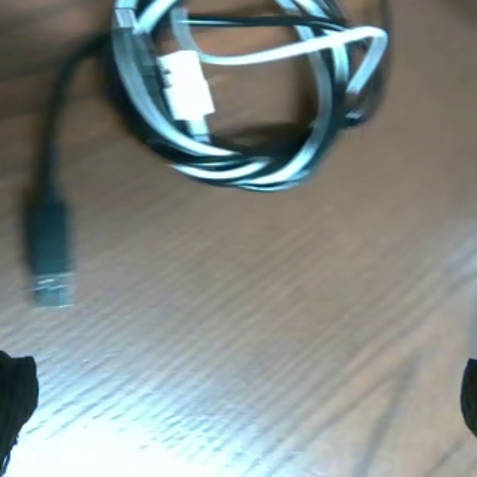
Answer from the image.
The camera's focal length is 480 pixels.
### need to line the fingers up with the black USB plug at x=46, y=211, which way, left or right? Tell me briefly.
Left, judging by the image.

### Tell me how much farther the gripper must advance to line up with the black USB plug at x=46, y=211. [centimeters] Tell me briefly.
9.0 cm or so.

